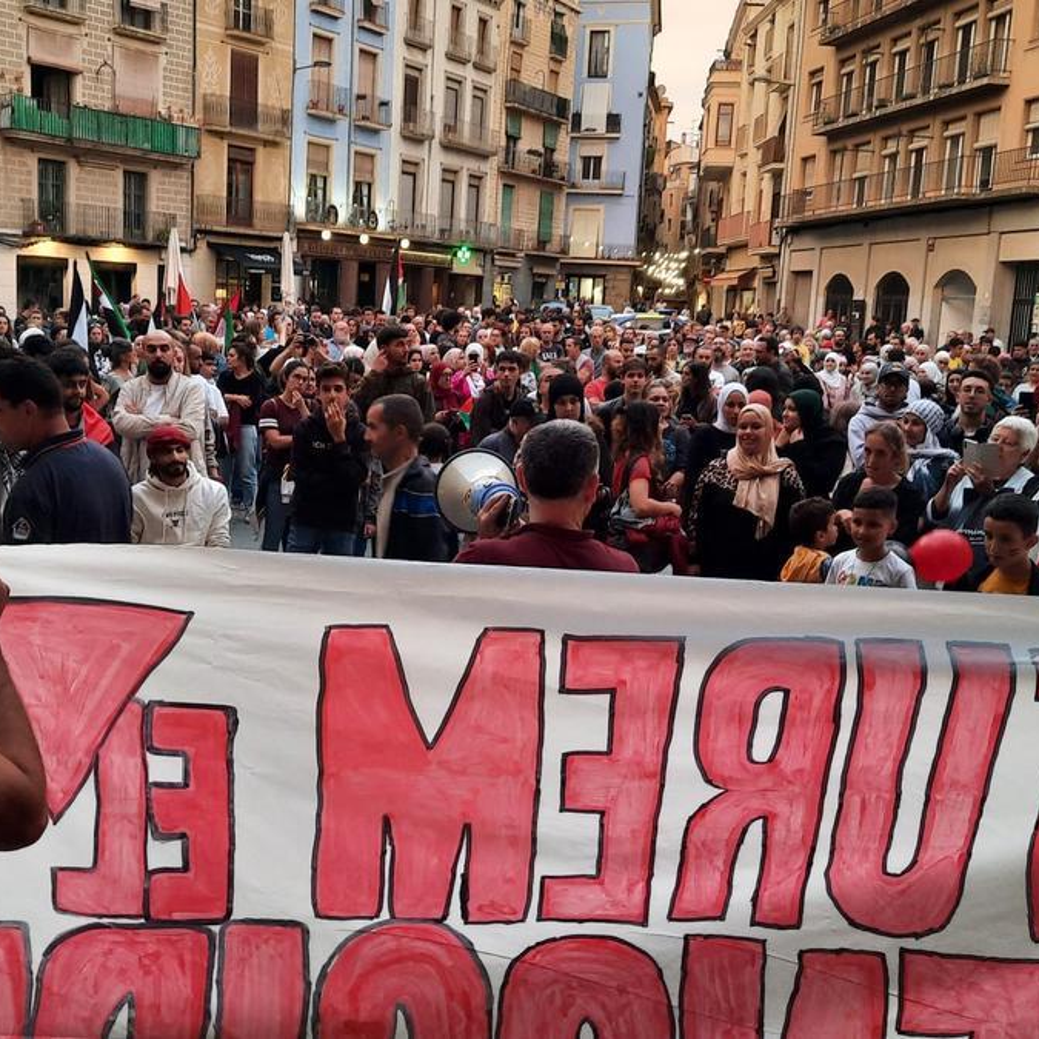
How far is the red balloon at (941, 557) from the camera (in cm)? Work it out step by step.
Edges: (910, 557), (973, 557)
Actual span ≈ 21.0 cm
Span in the image = 973 − 910 = 63 px
Focal length ≈ 1220 px
Distance = focal length × actual span / span in the image = 1220 × 21.0 / 63 = 406.7 cm
